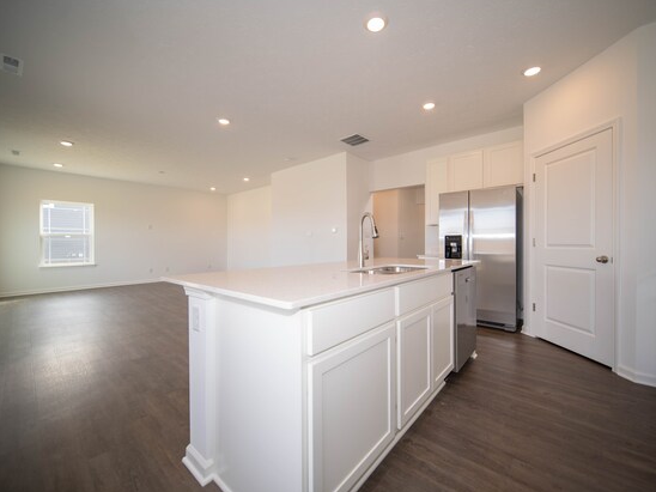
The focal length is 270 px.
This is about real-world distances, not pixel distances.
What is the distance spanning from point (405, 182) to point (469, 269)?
297 centimetres

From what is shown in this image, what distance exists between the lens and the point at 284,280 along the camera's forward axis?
1378 mm

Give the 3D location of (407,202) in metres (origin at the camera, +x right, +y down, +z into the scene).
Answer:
(2.25, -1.20, 7.43)

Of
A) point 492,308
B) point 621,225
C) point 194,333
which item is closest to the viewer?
point 194,333

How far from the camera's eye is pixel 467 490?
120cm

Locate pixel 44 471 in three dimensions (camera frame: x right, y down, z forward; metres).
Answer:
(-1.41, 1.13, 1.43)

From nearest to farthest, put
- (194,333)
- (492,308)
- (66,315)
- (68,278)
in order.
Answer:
(194,333) < (492,308) < (66,315) < (68,278)

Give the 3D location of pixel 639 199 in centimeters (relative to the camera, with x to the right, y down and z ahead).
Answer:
(247, -37, 202)

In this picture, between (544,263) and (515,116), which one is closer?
(544,263)

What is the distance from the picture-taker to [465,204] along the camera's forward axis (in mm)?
3605

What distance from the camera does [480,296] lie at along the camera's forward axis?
3.49m

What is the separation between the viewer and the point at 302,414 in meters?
0.96

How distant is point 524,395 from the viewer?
1889 mm

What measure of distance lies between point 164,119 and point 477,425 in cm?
453

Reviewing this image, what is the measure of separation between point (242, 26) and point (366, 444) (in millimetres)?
2802

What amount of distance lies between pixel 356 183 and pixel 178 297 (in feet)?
13.8

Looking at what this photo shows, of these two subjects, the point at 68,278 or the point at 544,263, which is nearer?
the point at 544,263

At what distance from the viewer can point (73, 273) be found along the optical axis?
671 centimetres

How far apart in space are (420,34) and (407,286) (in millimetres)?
1974

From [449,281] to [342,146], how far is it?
3.34 m

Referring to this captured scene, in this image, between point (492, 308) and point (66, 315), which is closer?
point (492, 308)

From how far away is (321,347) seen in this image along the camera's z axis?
3.37 feet

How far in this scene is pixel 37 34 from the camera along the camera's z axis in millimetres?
2133
